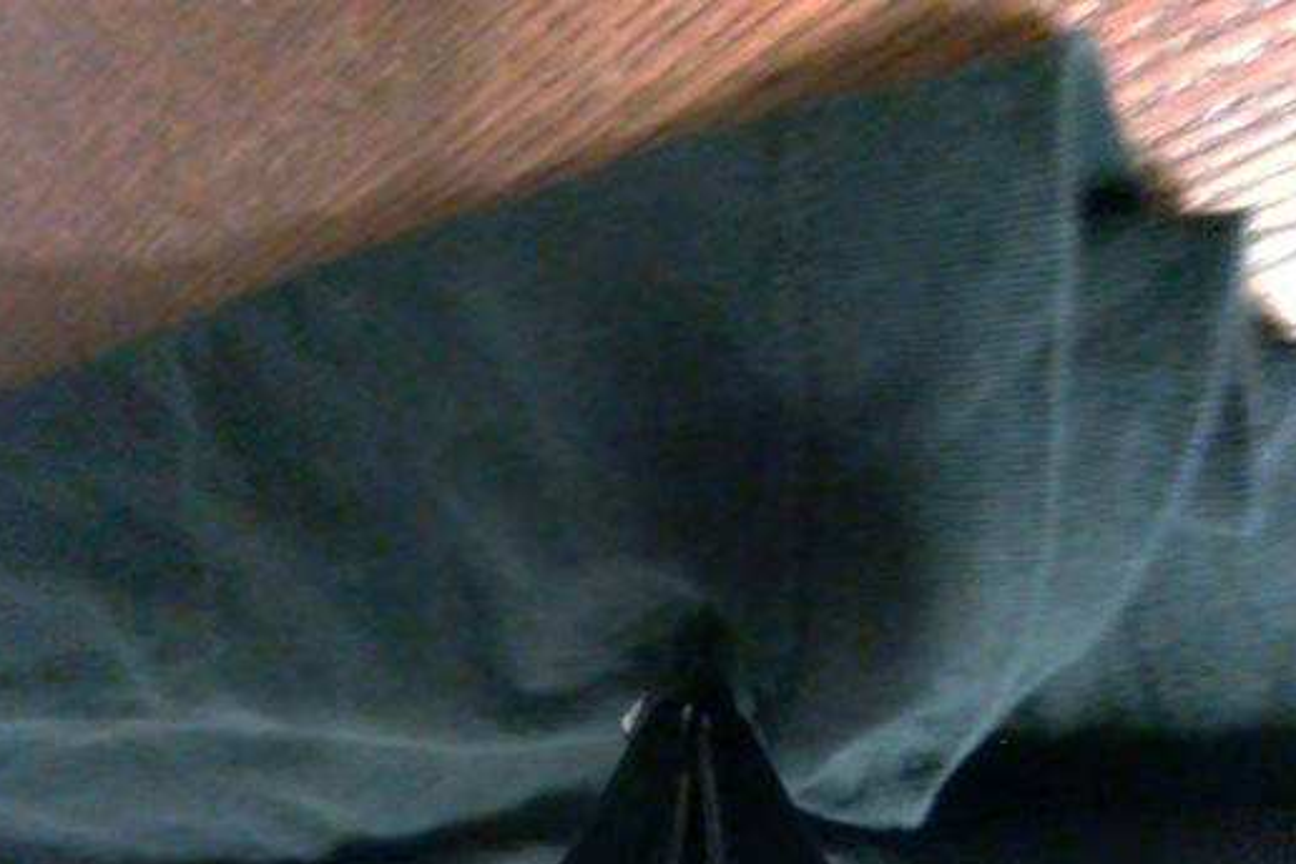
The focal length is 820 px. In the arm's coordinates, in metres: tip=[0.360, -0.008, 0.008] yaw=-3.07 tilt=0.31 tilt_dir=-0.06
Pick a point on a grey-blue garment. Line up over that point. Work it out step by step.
Grey-blue garment: at (825, 390)
Going straight down, the gripper lands at: (719, 683)
Offset right in the picture: about 0.011 m
Offset up in the picture: about 0.041 m
Picture right, in the arm's axes = (cos(yaw), sin(yaw)) = (cos(-3.07), sin(-3.07)) = (-0.997, -0.072)
Picture up, in the arm's axes = (-sin(yaw), cos(yaw)) = (0.072, -0.997)
Move = offset right * picture right + offset up * picture up = 0.011 * (-0.997, -0.072) + 0.041 * (0.072, -0.997) = (-0.008, -0.042) m
Target = tip + move = (0.360, -0.008) + (-0.008, -0.042) = (0.352, -0.050) m
Length of the move = sqrt((-0.008)^2 + (-0.042)^2) = 0.043 m
Lined up before the move (within 0.02 m)? 0.043 >= 0.02, so no
